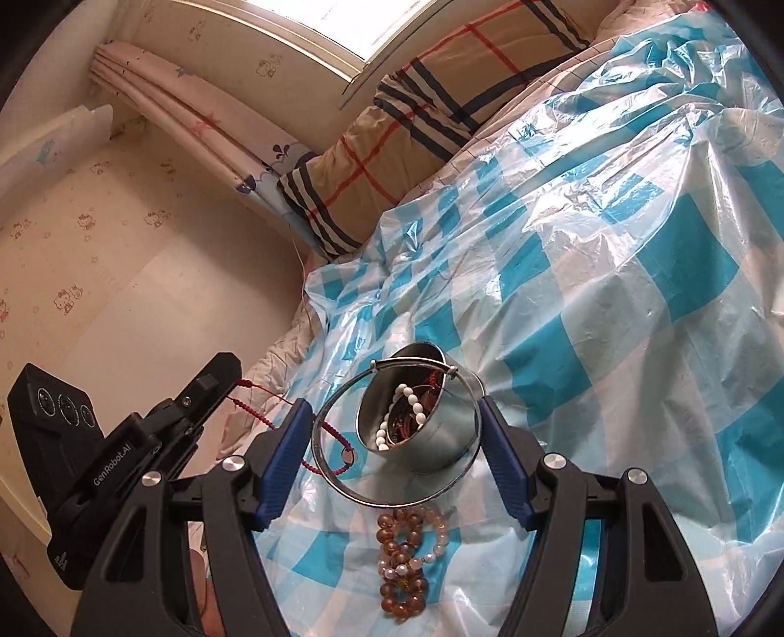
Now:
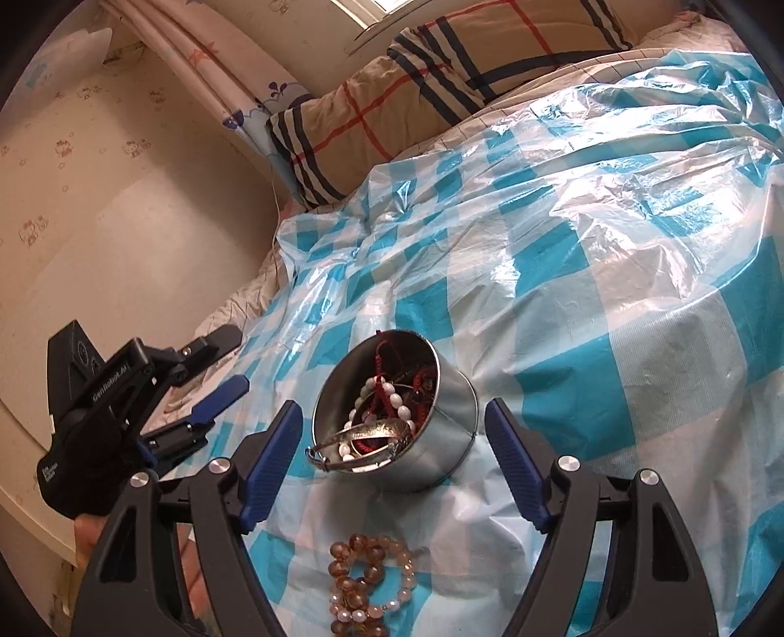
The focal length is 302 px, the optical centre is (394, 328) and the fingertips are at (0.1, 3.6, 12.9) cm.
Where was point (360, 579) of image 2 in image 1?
[404, 544]
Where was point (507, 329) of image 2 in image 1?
[497, 328]
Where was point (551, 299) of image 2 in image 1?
[524, 297]
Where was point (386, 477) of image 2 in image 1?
[413, 457]
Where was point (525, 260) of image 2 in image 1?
[507, 273]
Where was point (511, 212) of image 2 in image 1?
[496, 236]
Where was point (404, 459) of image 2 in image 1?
[422, 434]
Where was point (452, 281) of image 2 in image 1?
[455, 302]
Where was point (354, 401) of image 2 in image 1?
[388, 407]
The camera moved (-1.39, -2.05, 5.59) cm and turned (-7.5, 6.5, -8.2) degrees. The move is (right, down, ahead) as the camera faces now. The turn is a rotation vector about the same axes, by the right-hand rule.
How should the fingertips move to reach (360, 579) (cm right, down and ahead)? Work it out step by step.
In image 1: (404, 544)
Lens distortion: too large to triangulate
Depth by eye ~ 12.6 cm
Right of the camera ~ -1.9 cm
Down from the camera ~ 14.2 cm
Offset = (right, down, depth) - fingertips = (-1.9, 14.2, 12.6) - (0.1, 3.6, 12.9) = (-2.0, 10.6, -0.3) cm
Is that point where the fingertips would close? no
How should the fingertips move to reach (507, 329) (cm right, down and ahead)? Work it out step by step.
In image 1: (497, 328)
Lens distortion: small
Corrected for the turn = (497, 328) rotated by (7.5, -6.5, 8.2) degrees = (462, 301)
Disparity in x = 462 - 507 = -45 px
Pixels from centre = 462 - 394 = 68 px
Depth = (focal length * move right - pixels from centre * move ahead) / disparity = (302 * (-1.39) - 68 * 5.59) / (-45) = (-419.78 - 380.12) / (-45) = -799.9 / (-45) = 17.8 cm
Right of the camera ~ 7.1 cm
Down from the camera ~ 0.1 cm
Offset = (right, down, depth) - fingertips = (7.1, 0.1, 17.8) - (0.1, 3.6, 12.9) = (7.0, -3.5, 4.9) cm
Is that point where the fingertips would close? no
